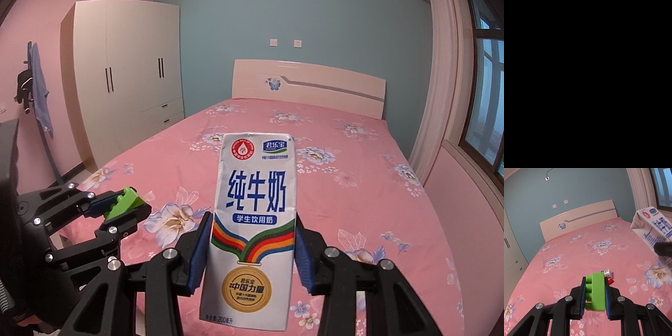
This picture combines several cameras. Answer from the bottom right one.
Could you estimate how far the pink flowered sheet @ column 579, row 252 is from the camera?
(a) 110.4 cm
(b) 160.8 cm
(a)
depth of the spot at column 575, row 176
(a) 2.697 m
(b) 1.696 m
(b)
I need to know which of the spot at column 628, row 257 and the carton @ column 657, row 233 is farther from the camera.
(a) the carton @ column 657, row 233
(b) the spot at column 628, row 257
(b)
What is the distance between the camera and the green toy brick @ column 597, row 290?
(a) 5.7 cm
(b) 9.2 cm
(b)
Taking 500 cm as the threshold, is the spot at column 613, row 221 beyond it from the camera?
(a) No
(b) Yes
(a)
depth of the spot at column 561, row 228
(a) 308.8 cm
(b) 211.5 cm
(b)
